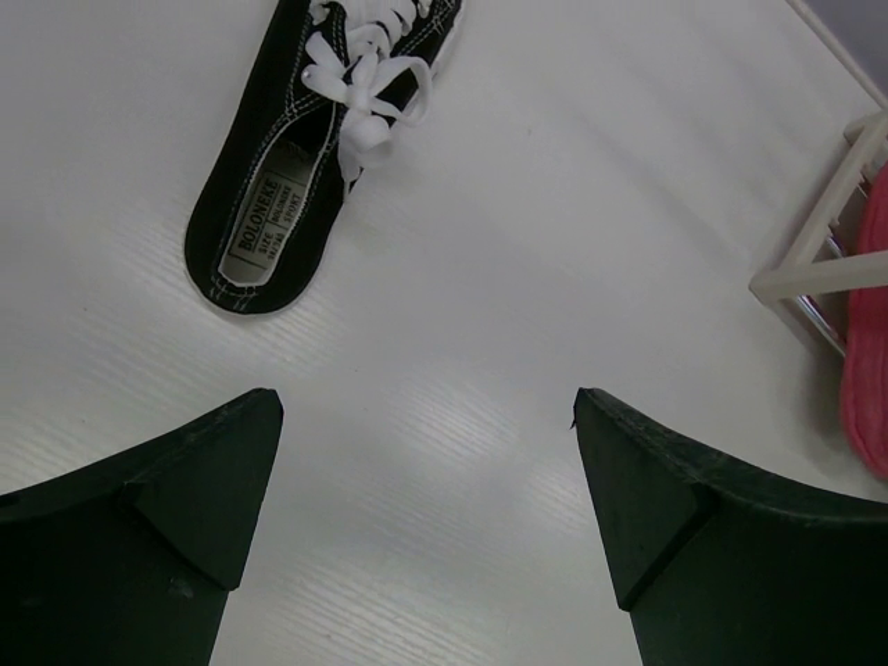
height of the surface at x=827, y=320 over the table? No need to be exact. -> Its height is 25 mm.
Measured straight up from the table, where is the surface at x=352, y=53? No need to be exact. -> It's 81 mm up.
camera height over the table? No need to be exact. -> The camera is at 303 mm.
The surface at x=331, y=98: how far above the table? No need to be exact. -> It's 85 mm up.
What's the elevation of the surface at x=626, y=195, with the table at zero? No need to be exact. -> Its height is 0 mm.
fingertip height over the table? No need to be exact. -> The tips are 160 mm up.
